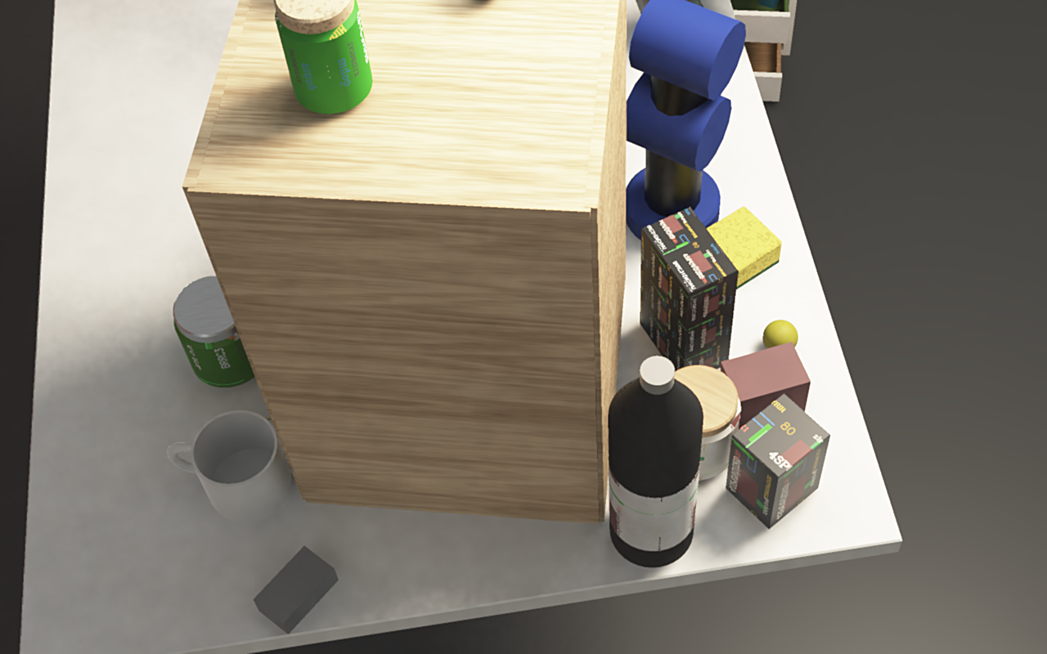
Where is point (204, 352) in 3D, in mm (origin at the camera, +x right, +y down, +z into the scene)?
(-349, 28, 1614)

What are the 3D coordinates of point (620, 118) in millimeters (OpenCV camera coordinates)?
(91, -196, 1389)

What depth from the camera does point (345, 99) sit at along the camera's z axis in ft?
3.857

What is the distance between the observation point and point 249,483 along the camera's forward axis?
1519mm

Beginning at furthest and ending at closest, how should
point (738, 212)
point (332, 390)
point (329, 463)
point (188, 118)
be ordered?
1. point (188, 118)
2. point (738, 212)
3. point (329, 463)
4. point (332, 390)

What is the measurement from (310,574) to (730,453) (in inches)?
17.58

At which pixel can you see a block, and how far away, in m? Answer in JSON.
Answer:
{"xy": [296, 589], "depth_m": 1.503}

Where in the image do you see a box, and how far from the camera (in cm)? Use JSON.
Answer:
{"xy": [776, 460], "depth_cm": 145.9}

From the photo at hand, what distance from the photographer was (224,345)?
63.28 inches

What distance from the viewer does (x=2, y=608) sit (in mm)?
2568

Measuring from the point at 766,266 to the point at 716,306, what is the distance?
0.648ft

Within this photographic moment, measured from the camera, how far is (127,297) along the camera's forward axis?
1759 millimetres

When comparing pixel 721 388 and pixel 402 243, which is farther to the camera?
pixel 721 388

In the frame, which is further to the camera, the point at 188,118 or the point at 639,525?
the point at 188,118

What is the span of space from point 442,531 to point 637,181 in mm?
496

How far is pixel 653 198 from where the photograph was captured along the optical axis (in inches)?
67.84

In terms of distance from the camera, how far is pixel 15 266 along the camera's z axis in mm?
2992

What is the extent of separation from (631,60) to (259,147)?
0.531 metres

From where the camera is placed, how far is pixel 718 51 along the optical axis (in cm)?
151.8
